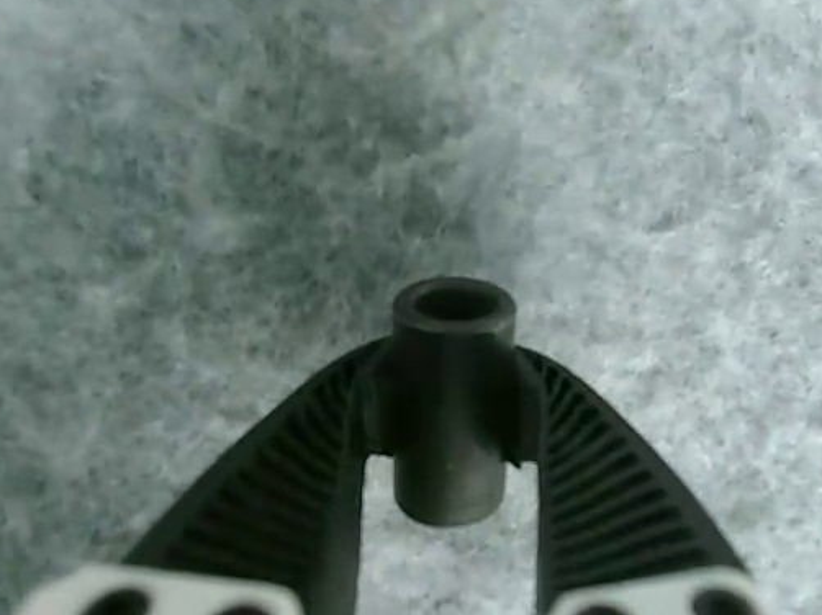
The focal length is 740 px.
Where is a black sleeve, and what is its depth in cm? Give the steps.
Pixel: (451, 421)
Edge pixels: (452, 277), (452, 525)
Size in the image = 525 - 277 = 248 px
Physical size ~ 3.8 cm
Distance from the camera = focal length * physical size / size in the image = 740 * 3.8 / 248 = 11.3 cm
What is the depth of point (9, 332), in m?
0.129
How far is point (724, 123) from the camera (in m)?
0.167
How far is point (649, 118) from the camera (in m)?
0.162
